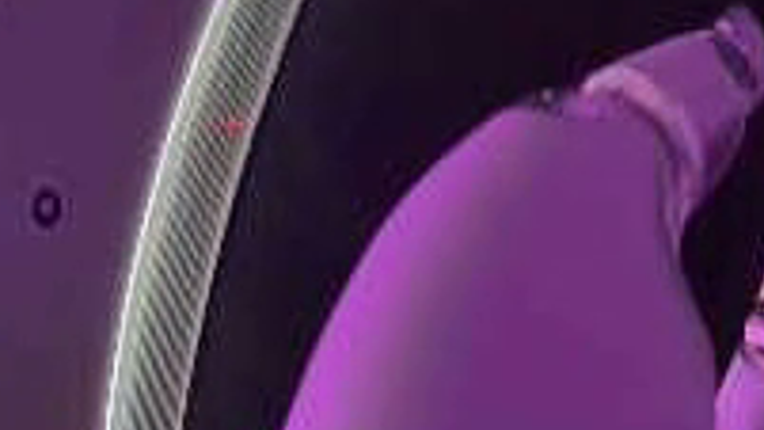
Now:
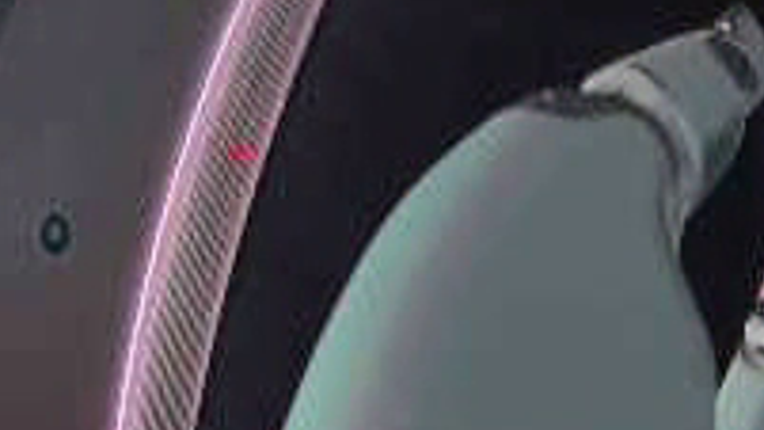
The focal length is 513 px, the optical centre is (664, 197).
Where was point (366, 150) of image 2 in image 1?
[357, 118]
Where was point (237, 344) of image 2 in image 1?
[228, 315]
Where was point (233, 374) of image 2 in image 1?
[224, 345]
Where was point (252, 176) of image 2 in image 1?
[242, 148]
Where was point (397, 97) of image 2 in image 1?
[388, 66]
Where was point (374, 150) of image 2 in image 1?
[365, 118]
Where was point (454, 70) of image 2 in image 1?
[445, 39]
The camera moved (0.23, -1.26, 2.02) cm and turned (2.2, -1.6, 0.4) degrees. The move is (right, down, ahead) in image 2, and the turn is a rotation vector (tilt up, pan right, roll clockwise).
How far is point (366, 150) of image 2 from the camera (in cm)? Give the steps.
In image 1: (357, 118)
Lens distortion: too large to triangulate
Depth by eye ≈ 94.6 cm
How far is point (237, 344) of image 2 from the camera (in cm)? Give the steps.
In image 1: (228, 315)
Lens distortion: too large to triangulate
Depth by eye ≈ 100.3 cm
